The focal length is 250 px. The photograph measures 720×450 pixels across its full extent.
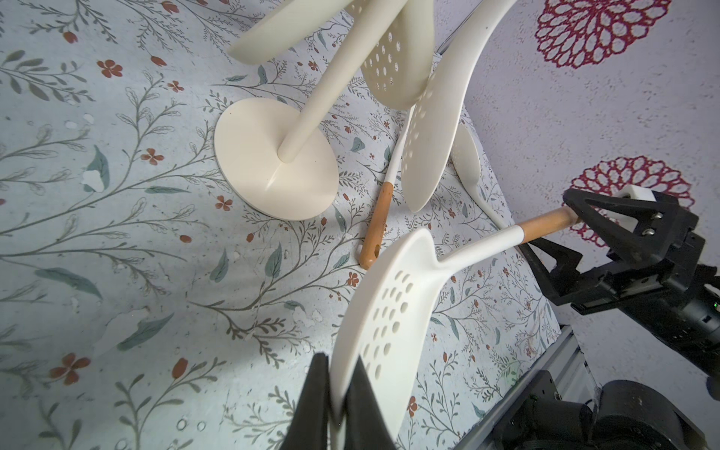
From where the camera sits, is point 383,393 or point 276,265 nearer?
point 383,393

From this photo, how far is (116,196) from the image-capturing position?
0.18 metres

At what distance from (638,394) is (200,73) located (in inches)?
22.77

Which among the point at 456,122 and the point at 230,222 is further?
the point at 230,222

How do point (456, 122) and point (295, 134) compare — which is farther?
point (295, 134)

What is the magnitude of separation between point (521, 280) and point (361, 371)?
1.801 feet

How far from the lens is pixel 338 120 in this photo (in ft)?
1.15

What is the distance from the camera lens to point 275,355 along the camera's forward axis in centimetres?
20.5

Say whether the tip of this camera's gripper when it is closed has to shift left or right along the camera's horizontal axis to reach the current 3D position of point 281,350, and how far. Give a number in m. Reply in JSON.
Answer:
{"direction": "left", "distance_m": 0.050}

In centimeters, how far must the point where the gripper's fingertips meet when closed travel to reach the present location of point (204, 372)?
13.5

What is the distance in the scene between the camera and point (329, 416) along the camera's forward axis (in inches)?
2.65

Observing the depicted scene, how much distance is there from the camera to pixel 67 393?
5.51 inches

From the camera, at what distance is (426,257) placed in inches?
5.51

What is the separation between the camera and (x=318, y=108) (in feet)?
0.70

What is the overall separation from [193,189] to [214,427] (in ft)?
0.55

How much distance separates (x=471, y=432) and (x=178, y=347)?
33.2 cm

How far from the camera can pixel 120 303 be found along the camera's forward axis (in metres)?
0.17

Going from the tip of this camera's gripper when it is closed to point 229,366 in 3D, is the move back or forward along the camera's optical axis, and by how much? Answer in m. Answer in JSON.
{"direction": "forward", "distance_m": 0.090}

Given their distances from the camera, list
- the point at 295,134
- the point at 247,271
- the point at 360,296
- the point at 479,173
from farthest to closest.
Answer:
the point at 479,173, the point at 295,134, the point at 247,271, the point at 360,296

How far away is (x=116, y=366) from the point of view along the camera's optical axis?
0.505ft

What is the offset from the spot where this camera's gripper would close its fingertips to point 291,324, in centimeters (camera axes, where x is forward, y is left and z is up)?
(12.5, 4.5, -3.3)

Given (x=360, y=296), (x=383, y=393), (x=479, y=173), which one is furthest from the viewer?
(x=479, y=173)

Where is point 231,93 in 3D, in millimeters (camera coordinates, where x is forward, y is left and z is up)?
(269, 117, 129)

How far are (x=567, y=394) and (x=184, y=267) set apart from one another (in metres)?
0.65

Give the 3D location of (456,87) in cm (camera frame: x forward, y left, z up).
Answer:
(14.6, -6.7, 7.4)

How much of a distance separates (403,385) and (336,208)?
19.1 cm

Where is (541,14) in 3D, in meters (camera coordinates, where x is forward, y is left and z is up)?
(0.576, -0.458, 0.447)
